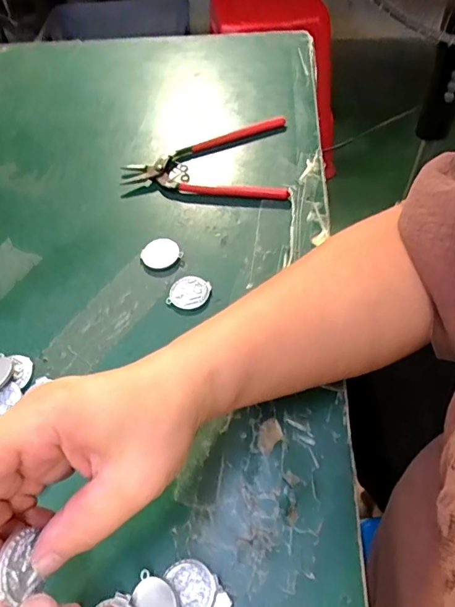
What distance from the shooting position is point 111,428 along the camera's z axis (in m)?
0.188

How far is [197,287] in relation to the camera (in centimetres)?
35.1

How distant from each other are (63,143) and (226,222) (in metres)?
0.200

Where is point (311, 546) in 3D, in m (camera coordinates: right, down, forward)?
(0.045, 0.130, 0.248)

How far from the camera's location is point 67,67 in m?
0.556

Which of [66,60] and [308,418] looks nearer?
[308,418]

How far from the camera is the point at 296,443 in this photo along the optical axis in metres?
0.281

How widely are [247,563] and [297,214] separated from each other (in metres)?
0.265

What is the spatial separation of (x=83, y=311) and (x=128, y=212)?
0.354 ft

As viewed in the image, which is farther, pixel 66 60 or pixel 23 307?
pixel 66 60

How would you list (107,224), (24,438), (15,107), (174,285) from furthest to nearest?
(15,107), (107,224), (174,285), (24,438)

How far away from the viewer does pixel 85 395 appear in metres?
0.190

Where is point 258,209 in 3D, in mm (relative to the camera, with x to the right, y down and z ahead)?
(27, -82, 402)

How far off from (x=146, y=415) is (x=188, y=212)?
0.241 meters

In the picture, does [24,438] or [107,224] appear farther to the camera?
[107,224]

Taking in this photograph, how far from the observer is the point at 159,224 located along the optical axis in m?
0.394

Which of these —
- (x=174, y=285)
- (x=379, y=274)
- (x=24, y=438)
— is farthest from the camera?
(x=174, y=285)

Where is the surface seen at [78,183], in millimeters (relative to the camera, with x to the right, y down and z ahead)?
(-139, -111, 431)

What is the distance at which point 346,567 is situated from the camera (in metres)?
0.241

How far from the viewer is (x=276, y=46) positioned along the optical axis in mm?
555

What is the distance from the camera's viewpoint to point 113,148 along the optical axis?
1.518 feet

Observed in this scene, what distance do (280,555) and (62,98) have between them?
19.76 inches

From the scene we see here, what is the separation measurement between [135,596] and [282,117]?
0.414m
